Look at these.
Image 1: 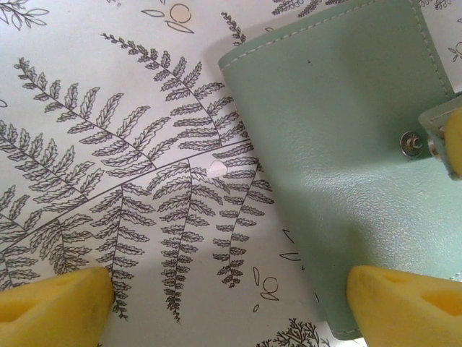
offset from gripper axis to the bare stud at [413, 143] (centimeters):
6 right; 4 up
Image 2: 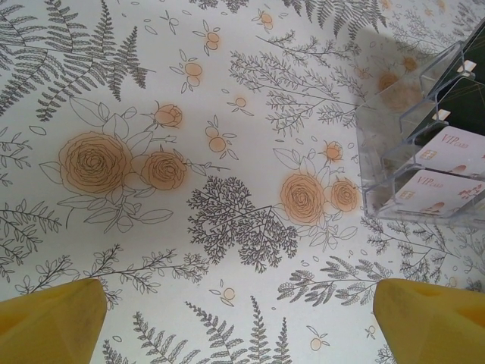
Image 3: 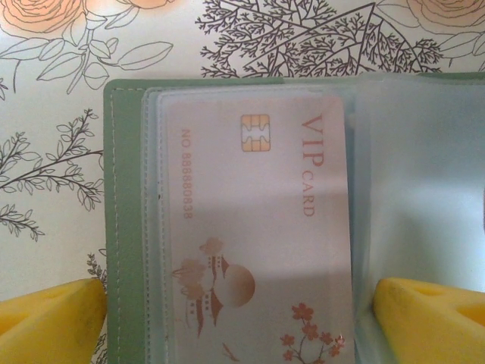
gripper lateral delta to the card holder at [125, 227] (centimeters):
4 left
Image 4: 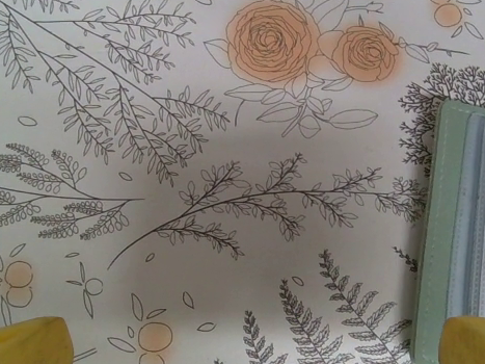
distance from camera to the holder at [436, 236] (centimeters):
16
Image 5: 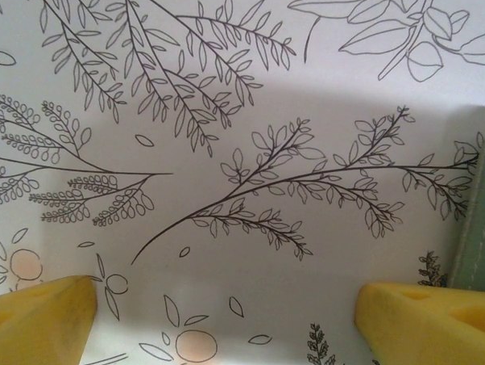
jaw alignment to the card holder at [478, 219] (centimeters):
6 right; 3 up
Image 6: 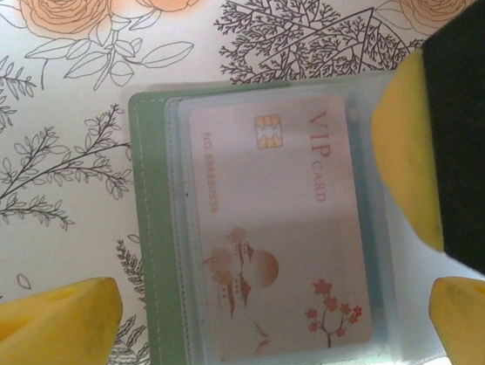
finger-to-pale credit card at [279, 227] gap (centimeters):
3
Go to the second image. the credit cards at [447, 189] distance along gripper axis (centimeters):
15
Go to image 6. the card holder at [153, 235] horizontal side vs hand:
left
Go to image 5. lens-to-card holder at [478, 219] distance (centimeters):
8
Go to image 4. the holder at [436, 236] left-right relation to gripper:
right
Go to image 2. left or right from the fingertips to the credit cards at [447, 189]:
right
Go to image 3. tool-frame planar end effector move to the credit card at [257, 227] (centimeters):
0 right; 2 up
